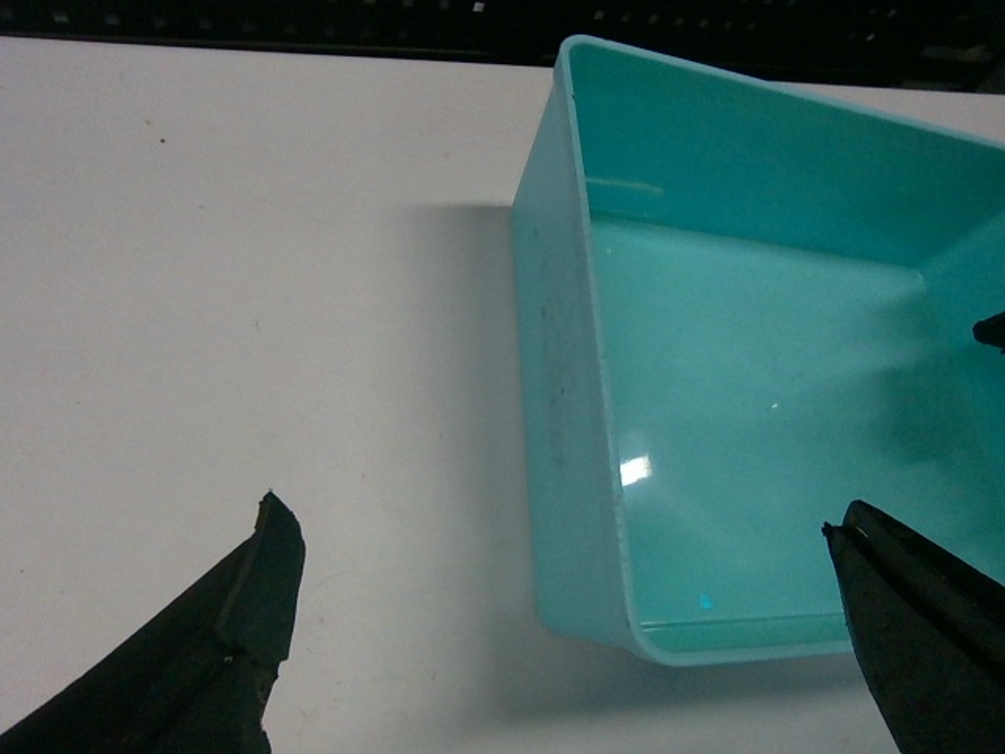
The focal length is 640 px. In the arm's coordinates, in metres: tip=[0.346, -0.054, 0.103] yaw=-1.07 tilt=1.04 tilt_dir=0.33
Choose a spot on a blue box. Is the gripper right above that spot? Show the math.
Blue box: at (756, 363)
Where the gripper would land: (427, 651)
Gap right in the picture ≈ 0.177 m
Gap up in the picture ≈ 0.150 m
Picture right, in the arm's axes = (cos(yaw), sin(yaw)) = (cos(-1.07), sin(-1.07)) = (0.480, -0.877)
Picture up, in the arm's axes = (-sin(yaw), cos(yaw)) = (0.877, 0.480)
Move = gap right × picture right + gap up × picture up = 0.177 × (0.480, -0.877) + 0.150 × (0.877, 0.480) = (0.217, -0.083) m
New position = tip + move = (0.346, -0.054) + (0.217, -0.083) = (0.563, -0.137) m
Length of the move = √(0.217² + (-0.083)²) = 0.232 m
Lined up (within 0.02 m)? 0.232 ≥ 0.02, so no
